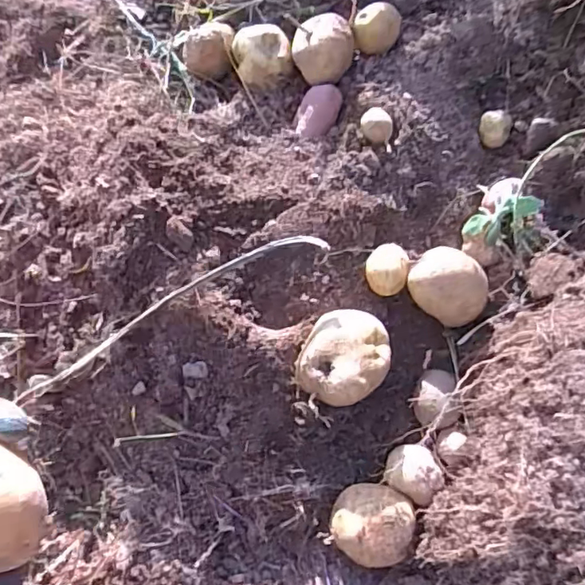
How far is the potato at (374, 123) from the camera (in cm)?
51.0
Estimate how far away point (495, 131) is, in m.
0.525
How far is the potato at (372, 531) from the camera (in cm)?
46.2
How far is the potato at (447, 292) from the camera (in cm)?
48.3
